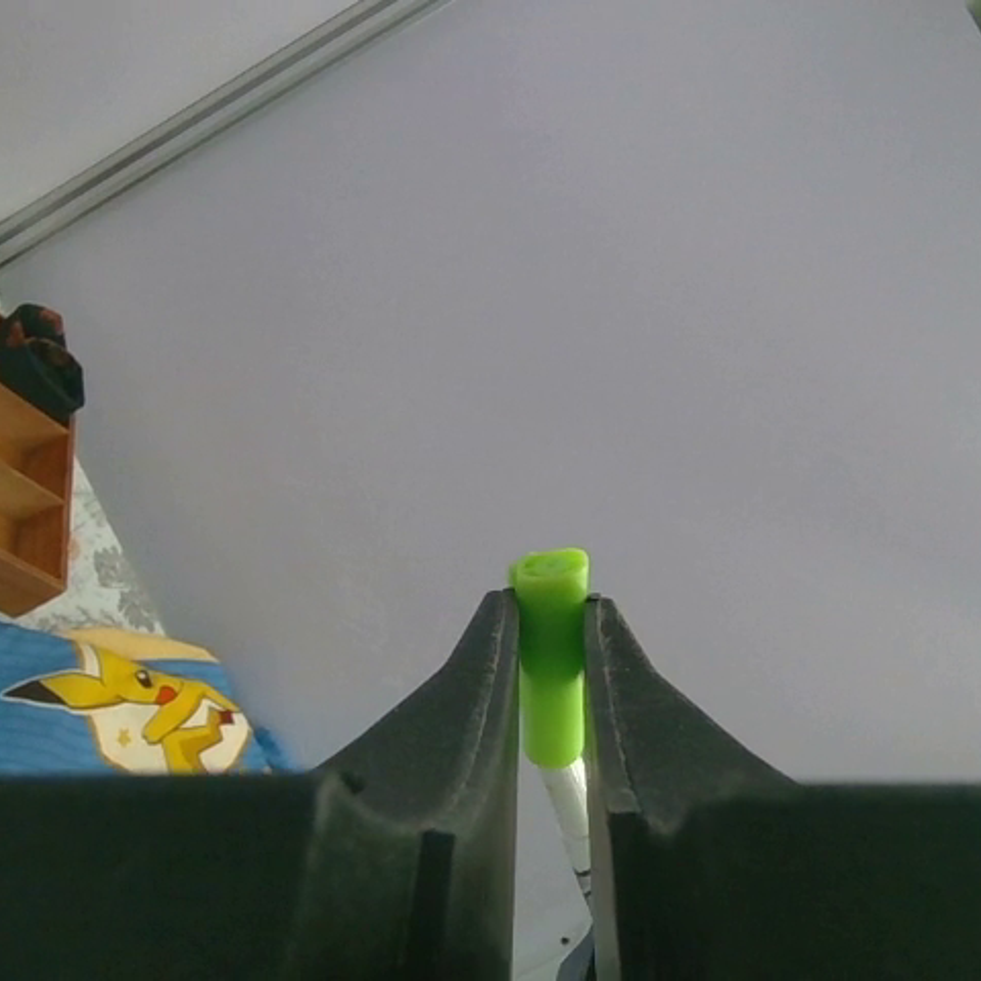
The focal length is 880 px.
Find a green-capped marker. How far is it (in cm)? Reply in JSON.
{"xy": [550, 573], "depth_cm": 13.7}
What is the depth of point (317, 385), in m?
0.886
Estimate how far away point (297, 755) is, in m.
0.903
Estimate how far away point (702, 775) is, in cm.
7.6
